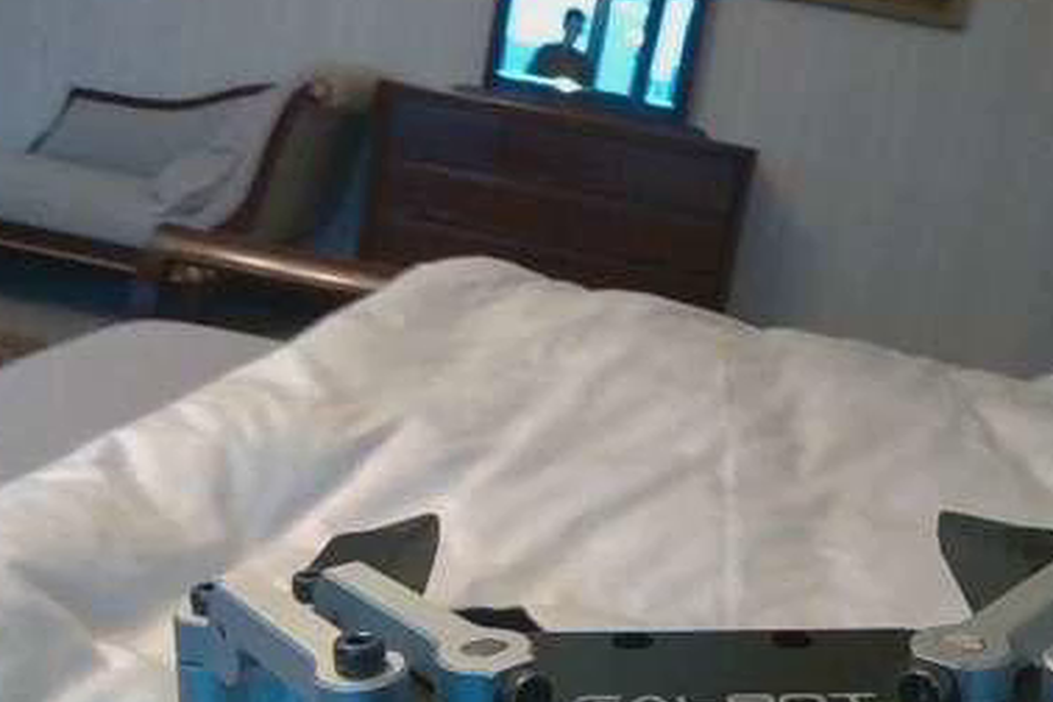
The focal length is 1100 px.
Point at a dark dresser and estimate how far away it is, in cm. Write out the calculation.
Pixel: (591, 199)
Endpoints: (372, 168), (739, 219)
Apparent size = sqrt((739 - 372)^2 + (219 - 168)^2) = 371 px
True size ≈ 112.4 cm
Distance = focal length * true size / apparent size = 1100 * 112.4 / 371 = 333.3 cm
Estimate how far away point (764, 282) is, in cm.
381.9
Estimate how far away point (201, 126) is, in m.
3.685
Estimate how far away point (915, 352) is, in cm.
382.0
